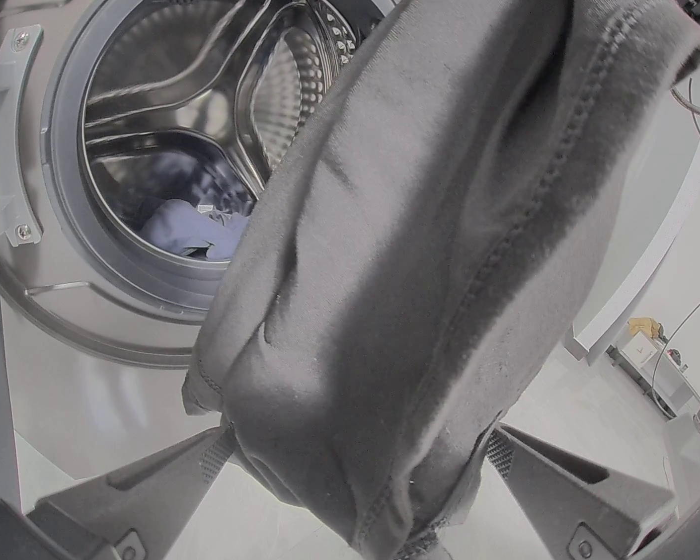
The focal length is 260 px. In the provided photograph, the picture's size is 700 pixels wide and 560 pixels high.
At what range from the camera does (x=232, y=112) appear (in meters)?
0.359

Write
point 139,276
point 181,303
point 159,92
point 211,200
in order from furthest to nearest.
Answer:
1. point 211,200
2. point 159,92
3. point 181,303
4. point 139,276

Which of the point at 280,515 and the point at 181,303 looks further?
the point at 280,515

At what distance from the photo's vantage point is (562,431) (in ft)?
2.364

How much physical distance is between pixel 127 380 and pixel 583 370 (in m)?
2.085

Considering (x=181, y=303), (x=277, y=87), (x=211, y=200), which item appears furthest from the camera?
(x=211, y=200)

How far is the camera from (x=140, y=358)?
0.198 meters

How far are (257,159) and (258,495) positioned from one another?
0.599m

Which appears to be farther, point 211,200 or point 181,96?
point 211,200

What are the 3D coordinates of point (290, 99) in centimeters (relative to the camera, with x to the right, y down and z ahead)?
(-11.0, -33.9, 42.0)

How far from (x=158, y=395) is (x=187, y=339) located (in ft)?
0.294

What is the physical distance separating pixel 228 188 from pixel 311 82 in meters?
0.259

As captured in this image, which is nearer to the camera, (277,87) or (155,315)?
(155,315)

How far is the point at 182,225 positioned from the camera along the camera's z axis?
1.129 feet

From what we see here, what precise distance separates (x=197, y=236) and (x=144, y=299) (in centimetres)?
19.6

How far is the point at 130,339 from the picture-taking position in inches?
7.28

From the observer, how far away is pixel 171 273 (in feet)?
0.751

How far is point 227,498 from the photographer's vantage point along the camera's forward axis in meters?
0.306

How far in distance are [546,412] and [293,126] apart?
1.255 m

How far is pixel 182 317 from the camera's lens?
0.698ft

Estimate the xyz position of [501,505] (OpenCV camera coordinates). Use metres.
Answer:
(0.365, 0.533, 0.421)

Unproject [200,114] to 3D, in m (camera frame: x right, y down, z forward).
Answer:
(-0.233, -0.265, 0.333)

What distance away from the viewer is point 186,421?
290 millimetres
